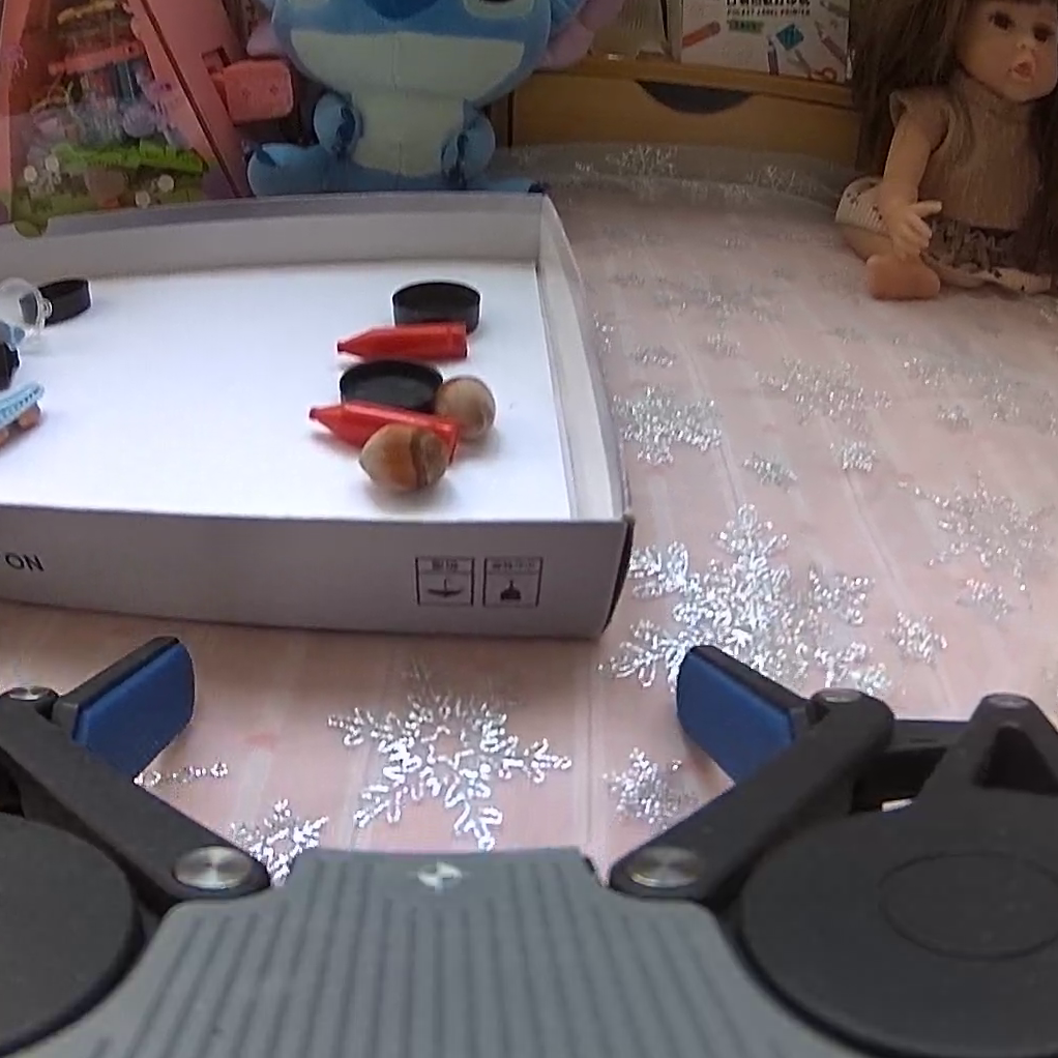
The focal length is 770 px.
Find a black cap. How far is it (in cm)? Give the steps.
Position in the image: (419, 303)
Opposite edges: (392, 299), (479, 310)
Apparent size = √((479 - 392)² + (310 - 299)²) = 88 px
Real size ≈ 3.5 cm
Depth = focal length × real size / apparent size = 770 × 3.5 / 88 = 30.6 cm
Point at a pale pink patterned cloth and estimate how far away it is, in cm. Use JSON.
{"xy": [937, 504], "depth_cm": 20.7}
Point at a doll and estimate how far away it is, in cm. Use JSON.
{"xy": [982, 51], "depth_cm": 29.8}
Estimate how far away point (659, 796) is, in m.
0.139
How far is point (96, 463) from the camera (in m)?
0.228
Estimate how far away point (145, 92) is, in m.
0.377
